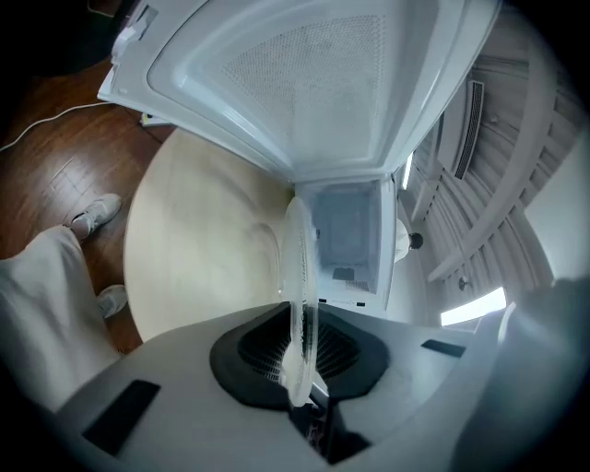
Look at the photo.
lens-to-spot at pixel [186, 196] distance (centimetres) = 12.1
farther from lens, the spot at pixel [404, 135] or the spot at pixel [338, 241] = spot at pixel [338, 241]
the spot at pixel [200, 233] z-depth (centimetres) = 13.8
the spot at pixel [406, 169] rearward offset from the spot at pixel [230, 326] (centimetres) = 258.4
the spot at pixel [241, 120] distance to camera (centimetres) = 11.5
